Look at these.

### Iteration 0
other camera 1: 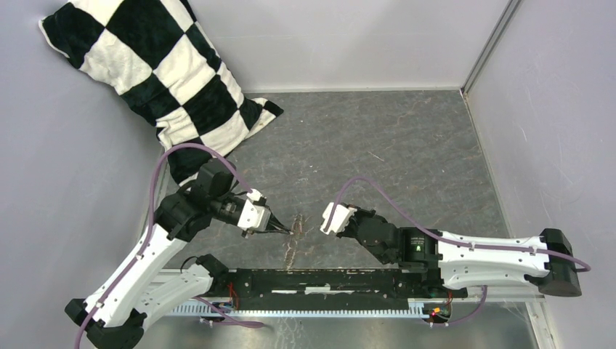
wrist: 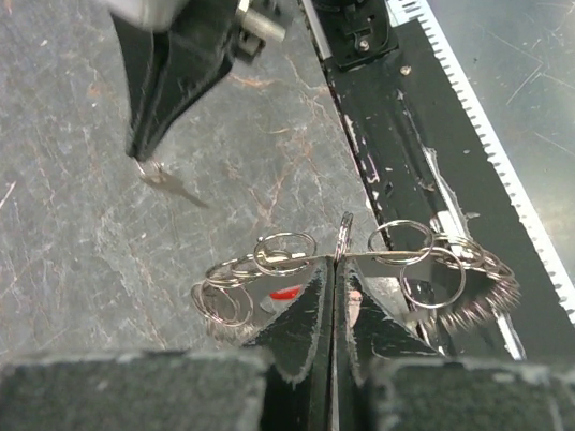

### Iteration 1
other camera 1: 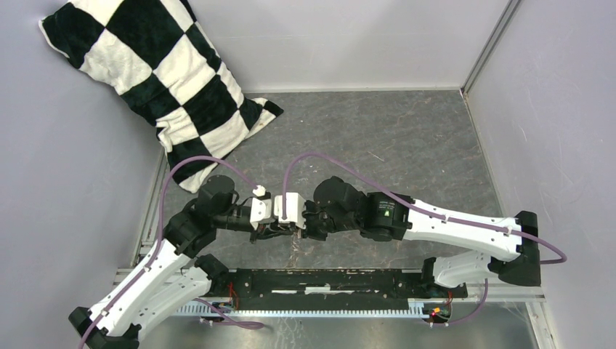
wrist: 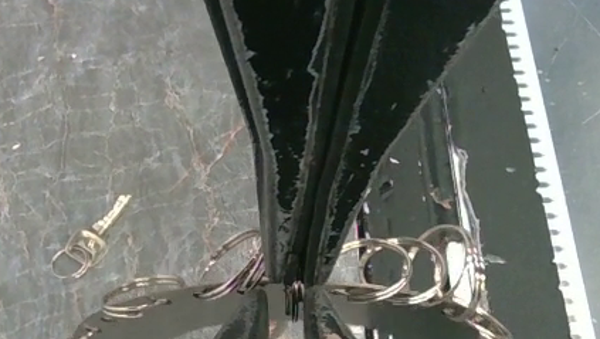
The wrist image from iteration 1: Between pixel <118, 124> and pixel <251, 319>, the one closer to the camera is pixel <251, 319>.
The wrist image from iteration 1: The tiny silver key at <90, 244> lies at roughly 38 cm from the camera.
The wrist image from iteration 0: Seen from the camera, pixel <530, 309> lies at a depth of 35 cm.
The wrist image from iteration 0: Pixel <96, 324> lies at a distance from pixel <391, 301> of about 28 cm.
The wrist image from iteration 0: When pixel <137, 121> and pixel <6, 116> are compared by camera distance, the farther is pixel <6, 116>.
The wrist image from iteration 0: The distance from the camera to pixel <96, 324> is 46 cm.
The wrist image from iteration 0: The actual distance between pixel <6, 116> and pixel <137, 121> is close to 44 cm.
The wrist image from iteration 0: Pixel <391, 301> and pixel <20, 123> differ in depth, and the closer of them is pixel <391, 301>.
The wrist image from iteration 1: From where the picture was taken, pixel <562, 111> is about 42 cm away.
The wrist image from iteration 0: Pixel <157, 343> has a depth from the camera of 44 cm.
